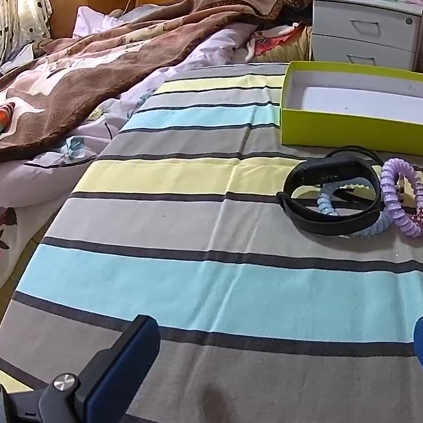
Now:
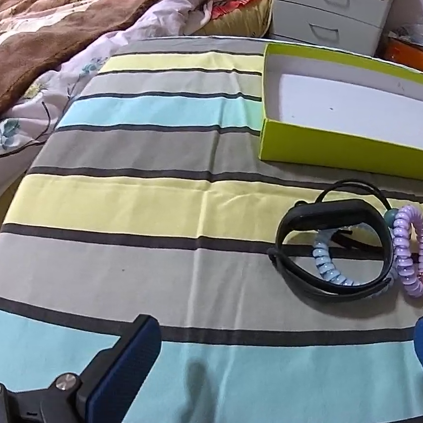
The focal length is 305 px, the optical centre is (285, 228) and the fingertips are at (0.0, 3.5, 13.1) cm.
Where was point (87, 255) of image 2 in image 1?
[135, 208]
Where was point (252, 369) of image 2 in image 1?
[254, 283]
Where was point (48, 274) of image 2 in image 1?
[102, 223]
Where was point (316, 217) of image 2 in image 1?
[317, 170]
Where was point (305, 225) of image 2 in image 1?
[309, 178]
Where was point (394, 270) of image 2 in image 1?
[388, 213]
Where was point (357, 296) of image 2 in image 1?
[347, 226]
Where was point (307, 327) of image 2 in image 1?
[307, 255]
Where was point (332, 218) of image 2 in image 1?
[330, 170]
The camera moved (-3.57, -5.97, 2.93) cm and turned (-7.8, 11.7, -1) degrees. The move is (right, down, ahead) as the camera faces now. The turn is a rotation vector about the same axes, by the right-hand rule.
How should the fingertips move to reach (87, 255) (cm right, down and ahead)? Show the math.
Same point in image 1: (135, 208)
Lens distortion: too large to triangulate
Depth: about 14.8 cm
Right of the camera: about -11.4 cm
Down from the camera: about 1.5 cm
Offset = (right, down, depth) - fingertips = (-11.4, 1.5, 14.8) - (0.0, 3.5, 13.1) = (-11.4, -2.0, 1.7) cm
Is that point where the fingertips would close? no
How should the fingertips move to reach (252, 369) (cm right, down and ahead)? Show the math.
Same point in image 1: (254, 283)
Lens distortion: too large to triangulate
Depth: about 13.3 cm
Right of the camera: about -1.6 cm
Down from the camera: about 6.6 cm
Offset = (right, down, depth) - fingertips = (-1.6, 6.6, 13.3) - (0.0, 3.5, 13.1) = (-1.6, 3.1, 0.2) cm
Is that point where the fingertips would close? no
